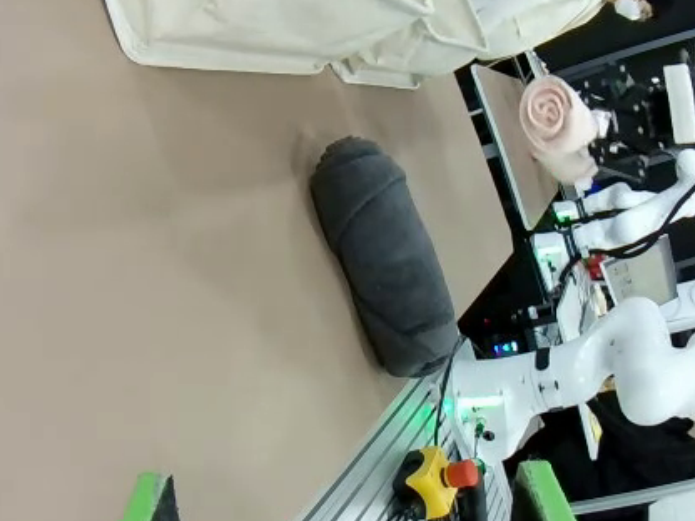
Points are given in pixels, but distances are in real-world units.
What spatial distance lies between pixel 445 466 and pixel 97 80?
67.3 cm

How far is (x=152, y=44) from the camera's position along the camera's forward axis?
1.196 feet

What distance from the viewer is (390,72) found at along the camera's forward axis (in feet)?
2.383

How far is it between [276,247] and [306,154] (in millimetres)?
119

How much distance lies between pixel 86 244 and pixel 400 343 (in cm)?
28.4

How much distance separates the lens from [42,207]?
0.274 m

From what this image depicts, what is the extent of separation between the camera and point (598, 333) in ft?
3.131

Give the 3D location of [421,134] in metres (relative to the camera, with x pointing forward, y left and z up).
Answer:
(0.835, -0.104, 0.178)

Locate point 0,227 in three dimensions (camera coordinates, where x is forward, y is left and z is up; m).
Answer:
(0.250, 0.160, 0.018)

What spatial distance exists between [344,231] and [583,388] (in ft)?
2.102

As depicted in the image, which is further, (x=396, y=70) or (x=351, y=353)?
(x=396, y=70)

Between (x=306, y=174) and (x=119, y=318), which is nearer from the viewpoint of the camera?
(x=119, y=318)

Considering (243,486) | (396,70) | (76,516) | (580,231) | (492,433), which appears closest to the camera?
(76,516)

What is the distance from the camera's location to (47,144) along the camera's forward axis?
0.943 feet

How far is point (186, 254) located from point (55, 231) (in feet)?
0.308

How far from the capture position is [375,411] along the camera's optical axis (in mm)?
502

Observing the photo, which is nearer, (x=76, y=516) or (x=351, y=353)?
(x=76, y=516)

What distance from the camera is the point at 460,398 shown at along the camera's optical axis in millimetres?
1026

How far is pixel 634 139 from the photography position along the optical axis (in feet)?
1.983

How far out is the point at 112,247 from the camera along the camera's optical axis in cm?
30.9

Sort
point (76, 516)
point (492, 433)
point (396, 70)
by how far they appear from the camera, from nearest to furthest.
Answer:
point (76, 516), point (396, 70), point (492, 433)

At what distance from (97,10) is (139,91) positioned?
0.062m

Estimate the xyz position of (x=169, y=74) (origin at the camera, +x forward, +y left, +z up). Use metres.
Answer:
(0.391, 0.121, 0.129)
